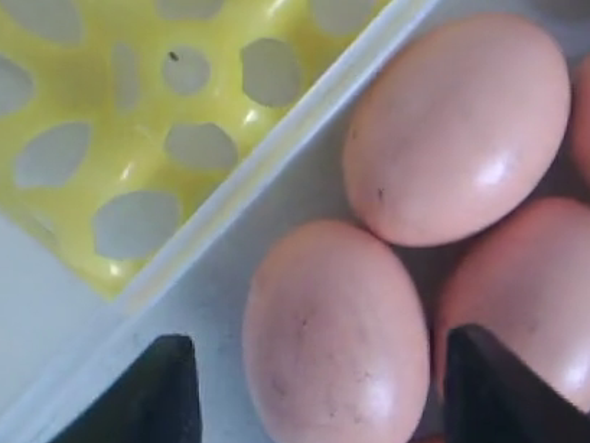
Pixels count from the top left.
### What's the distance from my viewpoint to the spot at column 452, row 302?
157 millimeters.

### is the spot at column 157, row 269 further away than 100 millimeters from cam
Yes.

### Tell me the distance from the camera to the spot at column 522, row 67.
147 millimeters.

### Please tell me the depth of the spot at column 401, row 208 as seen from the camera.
151 millimeters.

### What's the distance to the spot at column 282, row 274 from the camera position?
156 millimeters.

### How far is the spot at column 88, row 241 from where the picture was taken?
156 millimeters.

